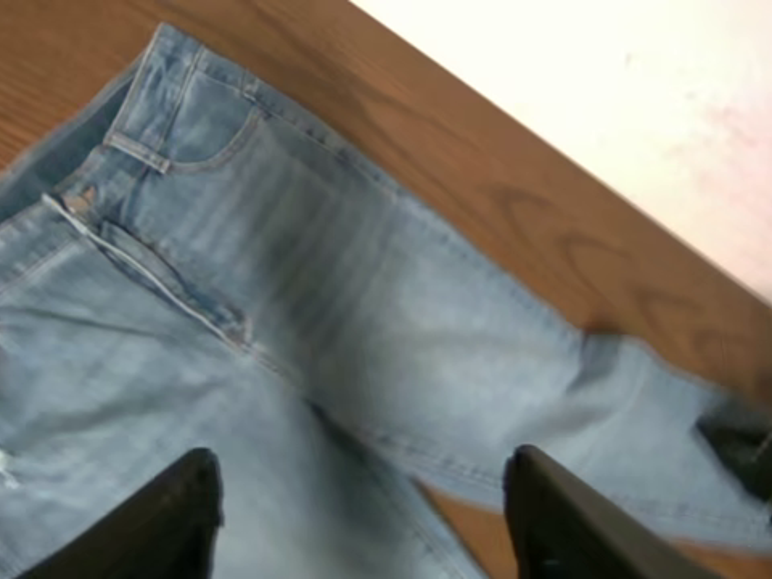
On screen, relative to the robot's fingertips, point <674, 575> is lower.
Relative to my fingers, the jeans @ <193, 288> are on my left.
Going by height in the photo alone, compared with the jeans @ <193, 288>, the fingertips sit lower.
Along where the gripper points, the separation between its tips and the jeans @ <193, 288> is 12.2 inches.
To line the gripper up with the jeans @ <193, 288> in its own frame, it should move 5.4 inches left and 4.5 inches down.
